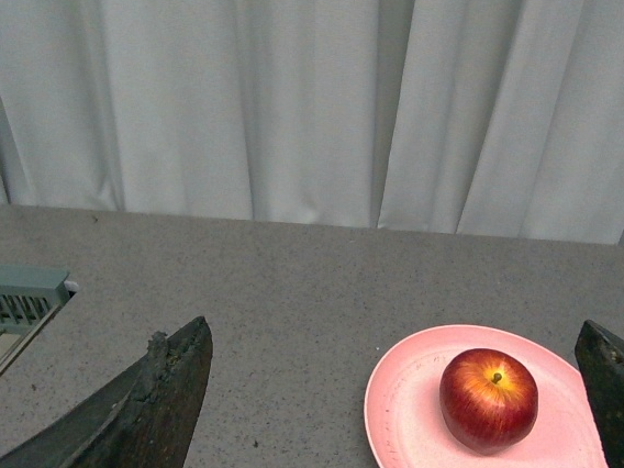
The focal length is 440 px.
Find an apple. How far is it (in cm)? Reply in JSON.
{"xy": [489, 401], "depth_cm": 34.2}
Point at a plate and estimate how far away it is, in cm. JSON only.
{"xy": [407, 424], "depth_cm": 39.4}
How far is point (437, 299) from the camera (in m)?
0.562
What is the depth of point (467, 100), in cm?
59.3
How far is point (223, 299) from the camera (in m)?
0.536
